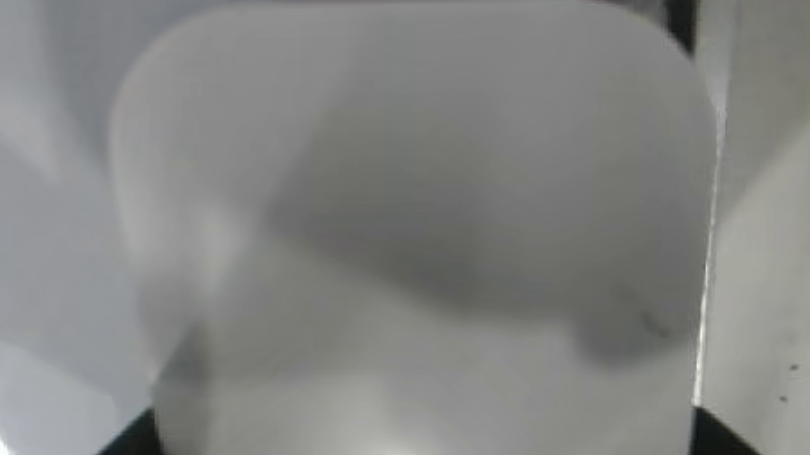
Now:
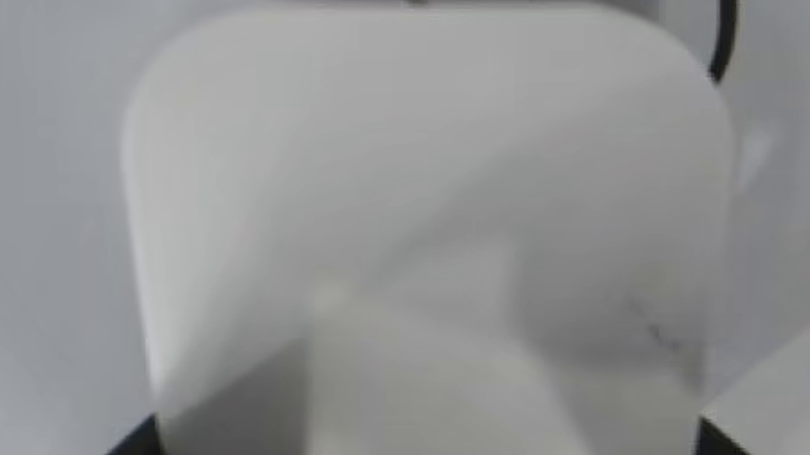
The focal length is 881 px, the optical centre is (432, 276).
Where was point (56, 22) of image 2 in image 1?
out of view
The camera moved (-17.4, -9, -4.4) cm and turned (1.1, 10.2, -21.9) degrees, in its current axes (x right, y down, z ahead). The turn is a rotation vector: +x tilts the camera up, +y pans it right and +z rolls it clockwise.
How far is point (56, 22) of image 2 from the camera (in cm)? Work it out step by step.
Match in image 1: out of view, so can't triangulate
Depth by eye: about 10.4 cm
